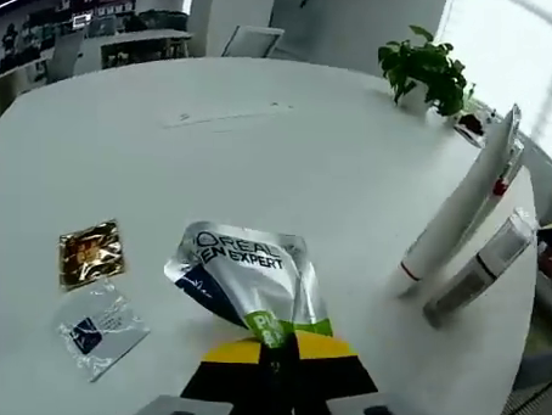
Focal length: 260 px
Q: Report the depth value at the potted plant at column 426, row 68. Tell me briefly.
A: Around 66.6 centimetres.
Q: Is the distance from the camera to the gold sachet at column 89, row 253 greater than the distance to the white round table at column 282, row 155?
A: No.
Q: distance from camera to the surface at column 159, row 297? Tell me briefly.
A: Looks like 17.3 centimetres.
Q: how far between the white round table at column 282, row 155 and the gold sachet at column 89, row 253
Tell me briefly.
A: Looks like 27.7 centimetres.
